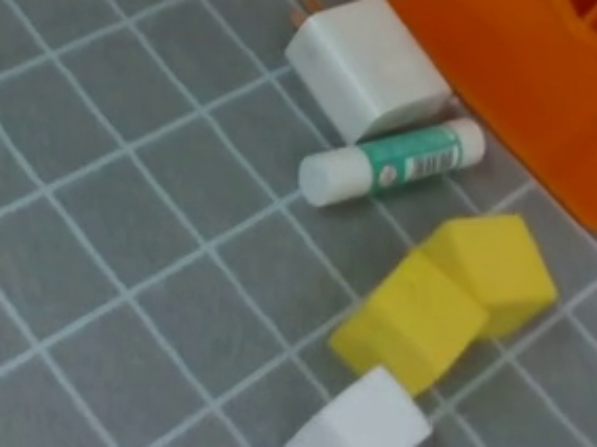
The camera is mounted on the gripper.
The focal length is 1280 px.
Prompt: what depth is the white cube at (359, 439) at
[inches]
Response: 16.0 in

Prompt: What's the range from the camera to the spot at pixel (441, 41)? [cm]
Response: 55.8 cm

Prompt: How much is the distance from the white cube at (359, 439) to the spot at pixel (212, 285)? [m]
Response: 0.082 m

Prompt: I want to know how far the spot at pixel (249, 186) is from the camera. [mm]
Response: 482 mm

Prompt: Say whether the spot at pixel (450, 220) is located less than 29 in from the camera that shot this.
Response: yes

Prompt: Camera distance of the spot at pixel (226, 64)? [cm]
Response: 50.8 cm

